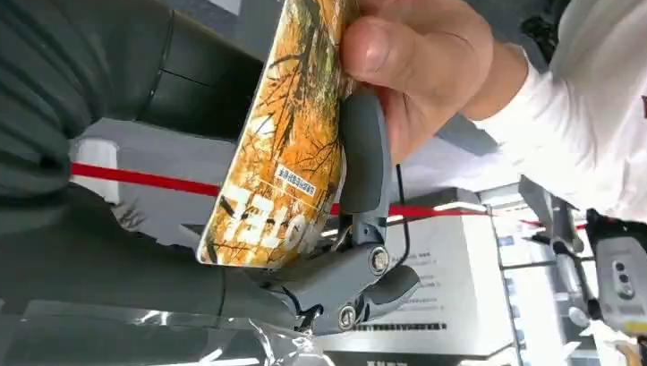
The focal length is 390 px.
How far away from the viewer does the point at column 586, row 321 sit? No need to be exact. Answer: It's roughly 155 centimeters from the lens.
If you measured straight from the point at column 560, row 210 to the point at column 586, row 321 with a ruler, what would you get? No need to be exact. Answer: I'd say 48 centimeters.
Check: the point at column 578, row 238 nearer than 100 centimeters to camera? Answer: No.
